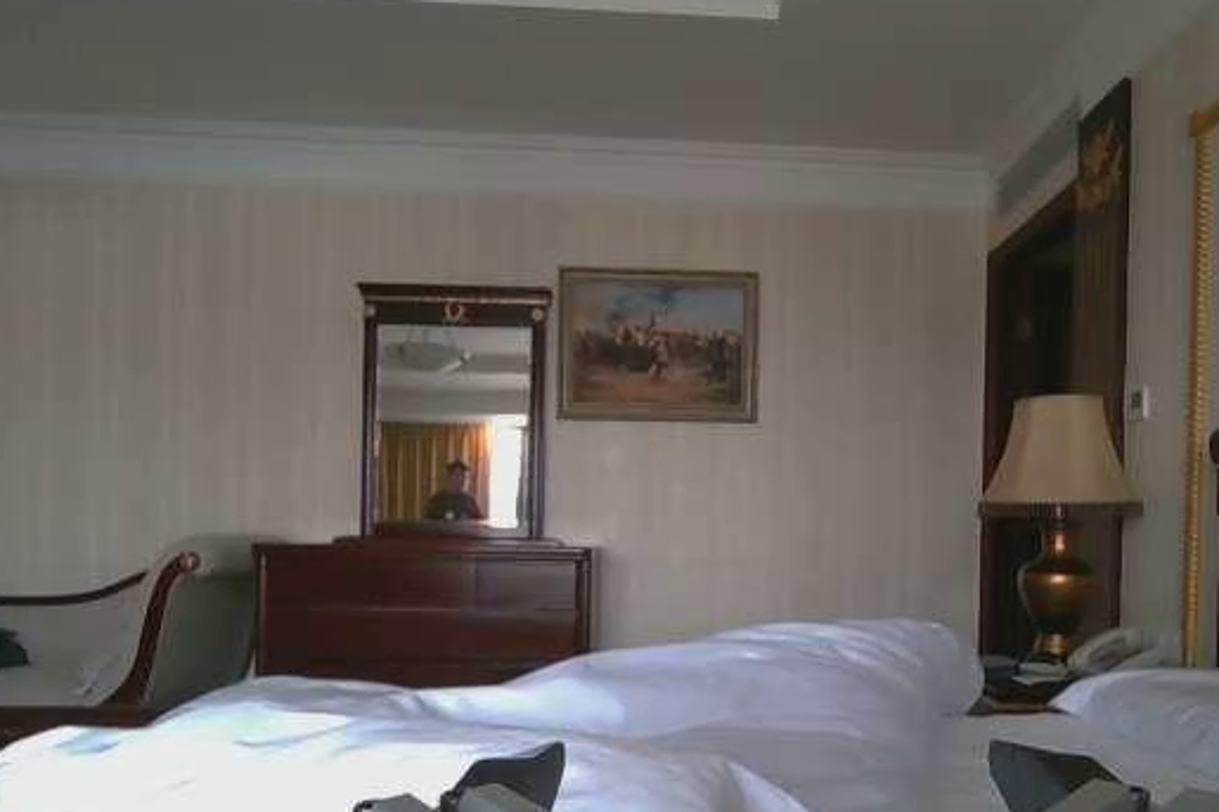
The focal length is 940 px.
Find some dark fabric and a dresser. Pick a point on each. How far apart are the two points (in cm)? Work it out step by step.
Dark fabric: at (10, 654), depth ≈ 334.3 cm
Dresser: at (401, 611), depth ≈ 318.2 cm
Difference in the image plane ≈ 147.7 cm
Depth difference = 334.3 − 318.2 = 16.1 cm
Total distance = √(difference in the image plane² + depth difference²) = √(147.7² + 16.1²) = 148.6 cm
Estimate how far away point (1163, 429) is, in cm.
239.9
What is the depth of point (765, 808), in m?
0.48
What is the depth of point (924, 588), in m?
3.77
